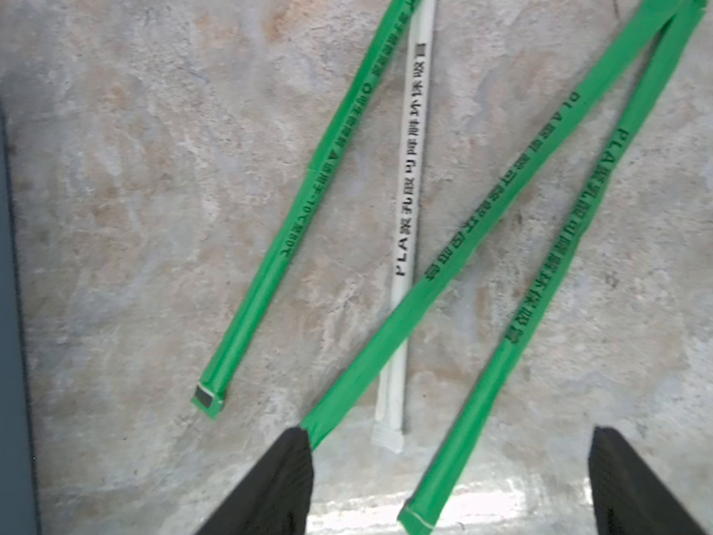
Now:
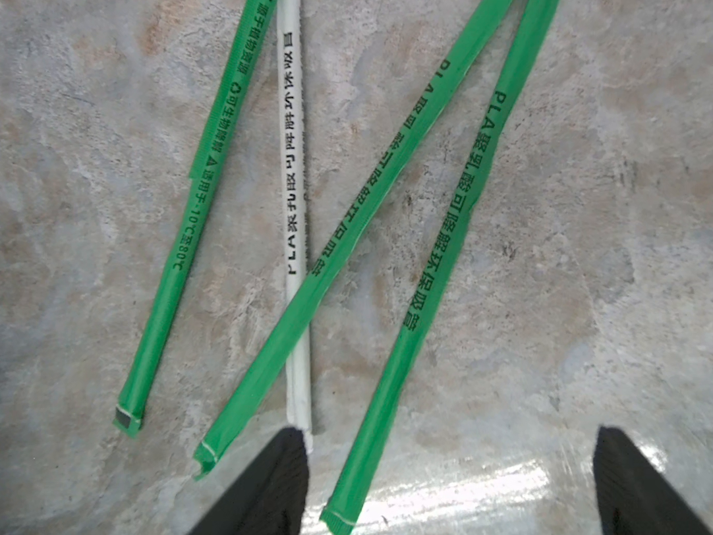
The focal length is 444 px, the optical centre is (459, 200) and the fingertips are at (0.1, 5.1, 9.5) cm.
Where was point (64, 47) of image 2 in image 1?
[184, 21]
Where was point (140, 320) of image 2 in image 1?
[232, 301]
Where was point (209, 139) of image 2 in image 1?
[333, 133]
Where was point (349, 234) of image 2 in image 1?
[466, 244]
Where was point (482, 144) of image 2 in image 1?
[601, 176]
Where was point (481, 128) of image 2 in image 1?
[600, 161]
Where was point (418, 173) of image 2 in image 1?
[531, 195]
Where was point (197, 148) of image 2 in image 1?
[317, 140]
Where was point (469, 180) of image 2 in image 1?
[585, 208]
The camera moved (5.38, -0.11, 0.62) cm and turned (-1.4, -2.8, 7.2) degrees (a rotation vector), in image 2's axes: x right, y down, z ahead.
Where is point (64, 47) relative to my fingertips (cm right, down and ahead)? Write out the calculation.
Same point in image 1: (184, 21)
Lens distortion: small
With the camera's turn undone = (184, 21) rotated by (1.4, 2.8, -7.2) degrees = (191, 48)
Shift in x = 191 - 64 = 127 px
Pixels from centre = 191 - 459 = -268 px
Depth = (focal length × move right - pixels from centre × move ahead) / shift = (444 × 5.38 - (-268) × 0.62) / 127 = (2388.72 - (-166.16)) / 127 = 2554.88 / 127 = 20.1 cm
Right of the camera ≈ -17.9 cm
Down from the camera ≈ -6.5 cm
Offset = (right, down, depth) - fingertips = (-17.9, -6.5, 20.1) - (0.1, 5.1, 9.5) = (-18.0, -11.6, 10.6) cm
Between the fingers? no
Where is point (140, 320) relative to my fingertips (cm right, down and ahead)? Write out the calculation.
Same point in image 1: (232, 301)
Lens distortion: small
With the camera's turn undone = (232, 301) rotated by (1.4, 2.8, -7.2) degrees = (273, 313)
Shift in x = 273 - 140 = 133 px
Pixels from centre = 273 - 459 = -186 px
Depth = (focal length × move right - pixels from centre × move ahead) / shift = (444 × 5.38 - (-186) × 0.62) / 133 = (2388.72 - (-115.32)) / 133 = 2504.04 / 133 = 18.8 cm
Right of the camera ≈ -13.5 cm
Down from the camera ≈ 4.8 cm
Offset = (right, down, depth) - fingertips = (-13.5, 4.8, 18.8) - (0.1, 5.1, 9.5) = (-13.6, -0.3, 9.3) cm
Between the fingers? no
